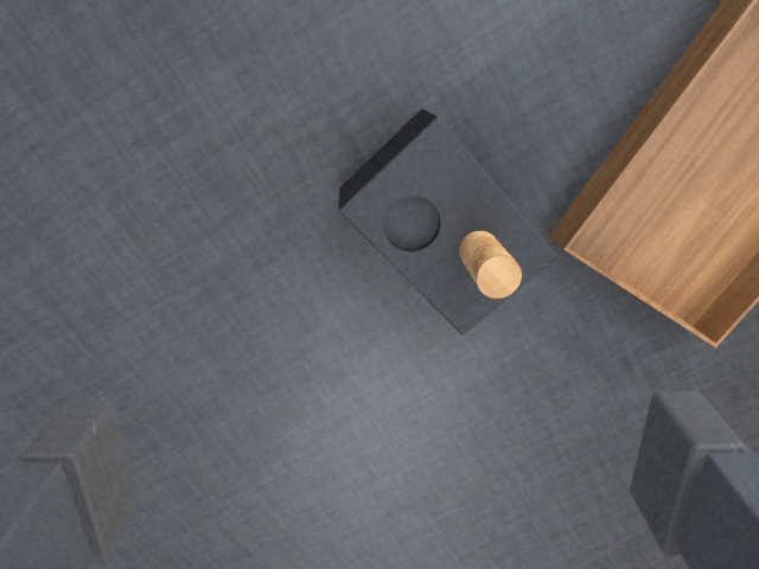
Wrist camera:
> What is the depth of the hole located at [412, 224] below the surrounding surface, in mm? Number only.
4
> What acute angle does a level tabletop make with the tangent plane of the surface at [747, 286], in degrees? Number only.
90
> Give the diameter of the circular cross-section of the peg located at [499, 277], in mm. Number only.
15
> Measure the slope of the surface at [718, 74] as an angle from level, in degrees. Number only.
0
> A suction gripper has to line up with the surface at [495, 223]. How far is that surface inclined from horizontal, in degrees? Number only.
0
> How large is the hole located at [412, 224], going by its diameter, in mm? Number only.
22
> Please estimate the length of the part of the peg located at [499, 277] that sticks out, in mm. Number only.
31
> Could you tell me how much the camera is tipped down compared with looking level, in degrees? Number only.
69
